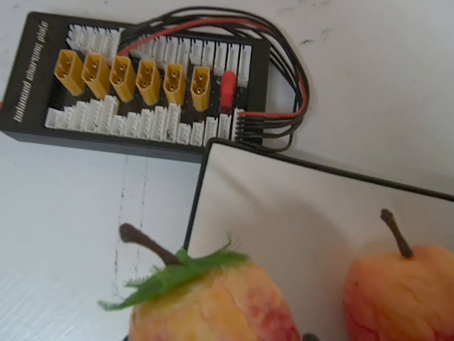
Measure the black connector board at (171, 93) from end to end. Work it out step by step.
Actual size ≈ 13.8 cm
Edge pixels: (10, 74), (265, 104)
Size in pixels = √((265 − 10)² + (104 − 74)²) = 257 px
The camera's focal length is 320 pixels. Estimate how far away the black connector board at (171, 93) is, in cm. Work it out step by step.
Distance = focal length × actual size / size in pixels = 320 × 13.8 / 257 = 17.2 cm
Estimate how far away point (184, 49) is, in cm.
17.6
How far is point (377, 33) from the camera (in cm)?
19.9
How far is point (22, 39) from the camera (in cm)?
17.5
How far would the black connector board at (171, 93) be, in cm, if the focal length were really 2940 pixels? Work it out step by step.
Distance = focal length × actual size / size in pixels = 2940 × 13.8 / 257 = 157.9 cm
